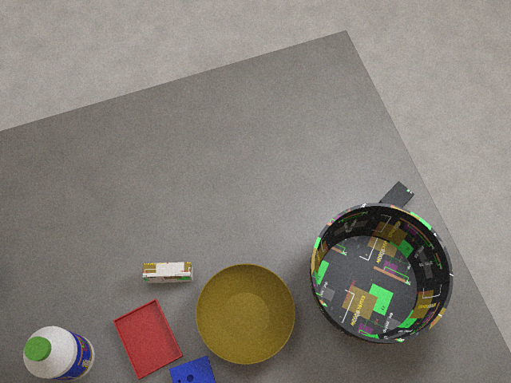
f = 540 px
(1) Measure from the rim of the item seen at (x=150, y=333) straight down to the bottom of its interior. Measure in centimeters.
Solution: 1.0 cm
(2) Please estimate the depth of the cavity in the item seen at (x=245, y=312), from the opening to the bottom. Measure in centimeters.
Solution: 4.3 cm
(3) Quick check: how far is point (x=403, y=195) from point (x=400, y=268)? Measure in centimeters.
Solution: 12.6 cm
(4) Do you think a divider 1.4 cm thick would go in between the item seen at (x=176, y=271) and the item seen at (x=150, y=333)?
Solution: yes
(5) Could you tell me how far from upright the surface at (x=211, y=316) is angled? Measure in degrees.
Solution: 51 deg
